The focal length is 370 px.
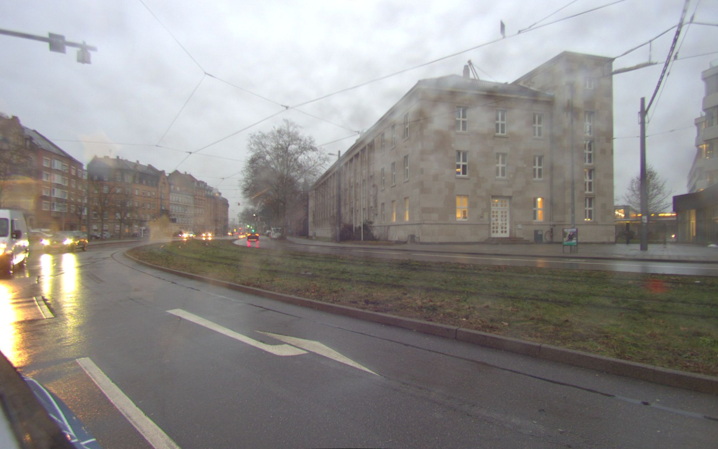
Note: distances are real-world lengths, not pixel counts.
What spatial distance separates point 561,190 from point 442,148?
10761 millimetres

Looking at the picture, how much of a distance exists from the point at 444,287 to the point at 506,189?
24.8m

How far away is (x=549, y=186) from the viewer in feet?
105

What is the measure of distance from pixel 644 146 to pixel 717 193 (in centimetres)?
2207

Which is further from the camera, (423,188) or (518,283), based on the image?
(423,188)

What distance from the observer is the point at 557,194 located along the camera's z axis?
103 ft

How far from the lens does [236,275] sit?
1138cm

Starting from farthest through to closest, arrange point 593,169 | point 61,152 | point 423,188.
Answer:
point 61,152
point 593,169
point 423,188

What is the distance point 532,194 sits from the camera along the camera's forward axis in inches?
1237

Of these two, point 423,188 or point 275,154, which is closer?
point 423,188

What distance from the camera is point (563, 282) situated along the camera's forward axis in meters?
9.54

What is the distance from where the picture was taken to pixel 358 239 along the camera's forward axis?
119ft

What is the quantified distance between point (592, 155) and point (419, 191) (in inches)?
612

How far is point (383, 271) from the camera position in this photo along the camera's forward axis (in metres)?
12.7

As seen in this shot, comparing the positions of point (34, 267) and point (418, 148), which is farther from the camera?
point (418, 148)

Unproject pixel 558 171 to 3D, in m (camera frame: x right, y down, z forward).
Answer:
(17.18, -4.19, 31.27)

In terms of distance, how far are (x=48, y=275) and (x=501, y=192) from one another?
29.2 m

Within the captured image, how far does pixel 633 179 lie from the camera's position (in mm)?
69449

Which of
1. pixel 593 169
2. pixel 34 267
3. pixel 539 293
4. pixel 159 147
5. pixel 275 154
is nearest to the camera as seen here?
pixel 539 293

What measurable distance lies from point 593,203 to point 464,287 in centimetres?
2884

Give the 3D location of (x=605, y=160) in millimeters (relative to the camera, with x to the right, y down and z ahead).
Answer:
(21347, -5160, 31530)

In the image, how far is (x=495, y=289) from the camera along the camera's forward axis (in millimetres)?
8542

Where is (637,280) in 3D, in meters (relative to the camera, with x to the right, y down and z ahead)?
(7.52, 1.48, 9.89)
